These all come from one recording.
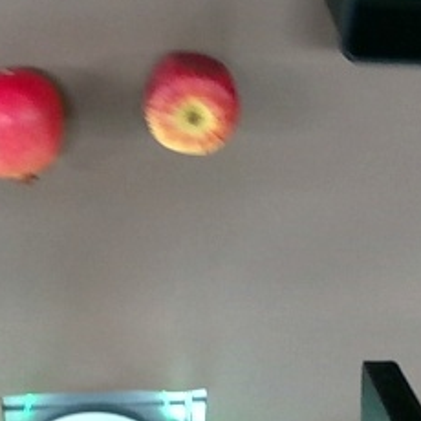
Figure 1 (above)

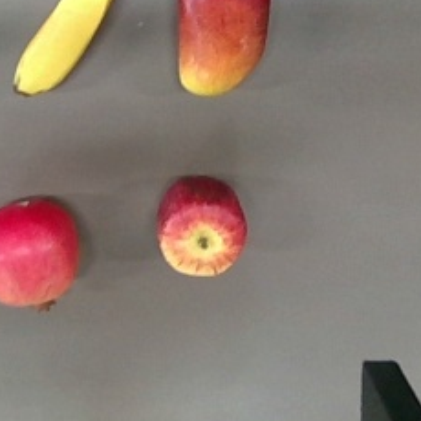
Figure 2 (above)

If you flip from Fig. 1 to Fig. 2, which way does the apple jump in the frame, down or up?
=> down
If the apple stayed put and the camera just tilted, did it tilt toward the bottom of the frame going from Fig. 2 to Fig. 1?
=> yes
